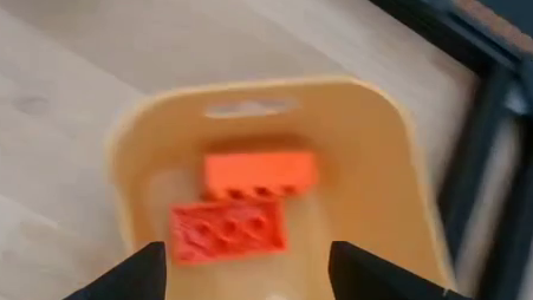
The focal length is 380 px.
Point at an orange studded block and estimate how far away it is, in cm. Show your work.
Location: (223, 230)
Edge pixels: (224, 202), (230, 258)
Apparent size = √((230 - 224)² + (258 - 202)²) = 56 px
Actual size ≈ 3.0 cm
Depth = focal length × actual size / apparent size = 380 × 3.0 / 56 = 20.4 cm
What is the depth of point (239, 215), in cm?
20.5
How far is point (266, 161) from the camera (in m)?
0.203
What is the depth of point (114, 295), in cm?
7.1
